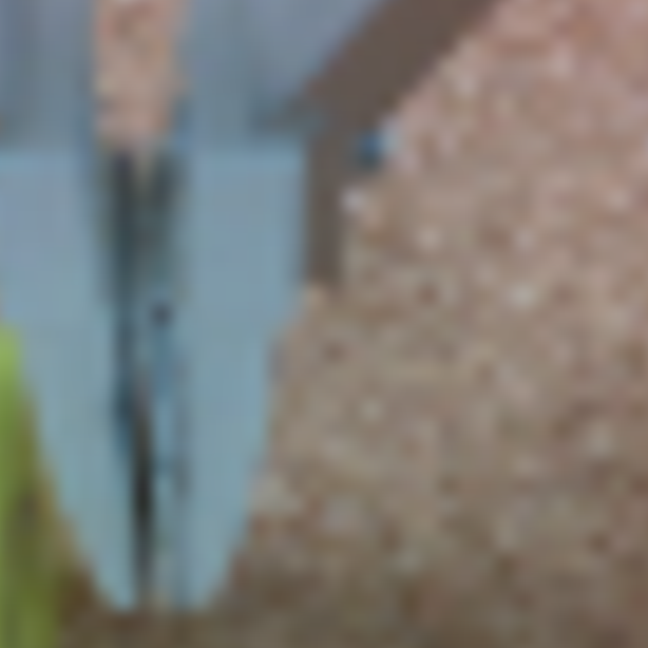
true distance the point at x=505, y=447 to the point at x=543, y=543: 13 mm
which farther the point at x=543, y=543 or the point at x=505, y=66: The point at x=505, y=66
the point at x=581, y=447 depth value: 217 mm
